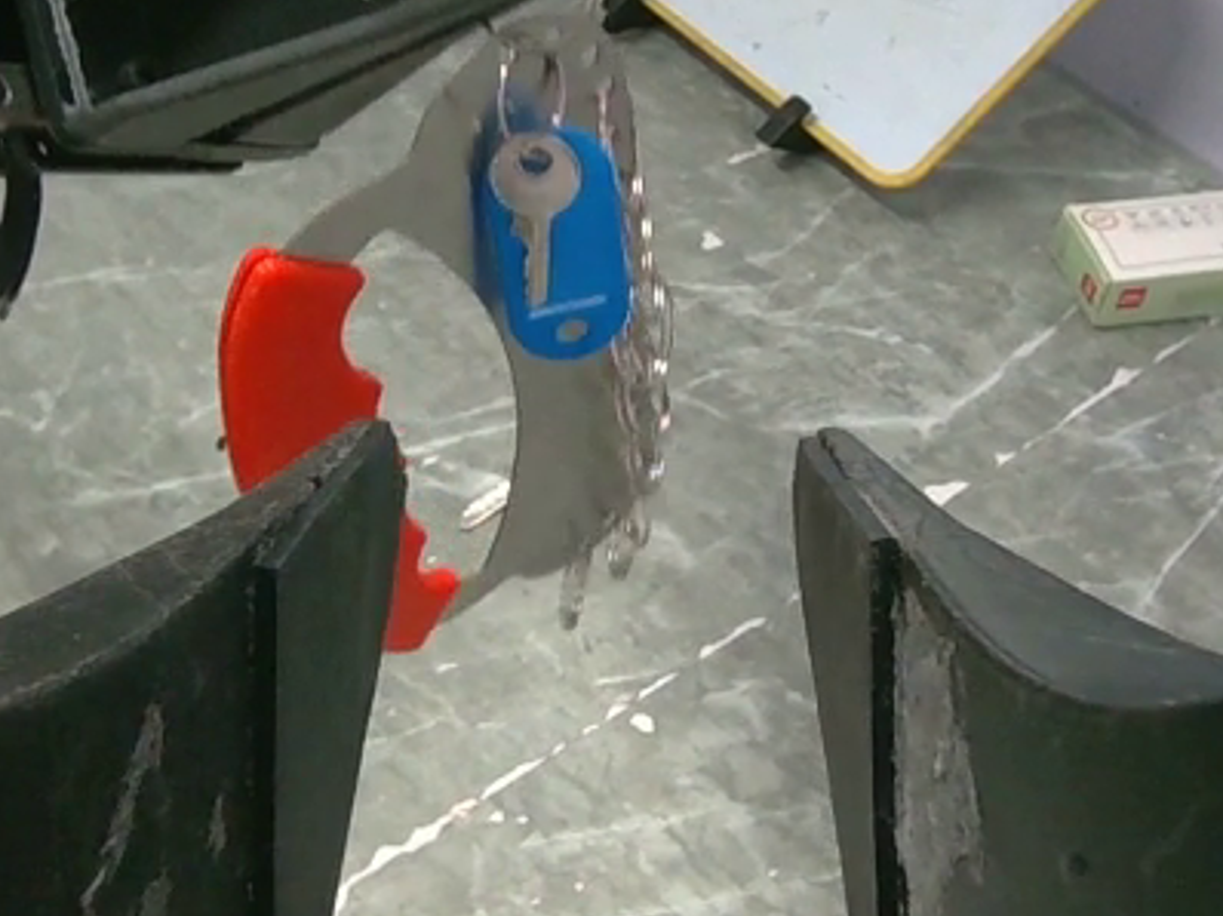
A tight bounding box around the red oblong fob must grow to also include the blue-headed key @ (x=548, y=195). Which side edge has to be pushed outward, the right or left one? right
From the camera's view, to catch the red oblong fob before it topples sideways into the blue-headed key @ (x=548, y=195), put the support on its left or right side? right
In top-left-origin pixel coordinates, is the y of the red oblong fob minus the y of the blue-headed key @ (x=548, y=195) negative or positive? positive
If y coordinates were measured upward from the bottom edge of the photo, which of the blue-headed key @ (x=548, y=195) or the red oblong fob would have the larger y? the blue-headed key
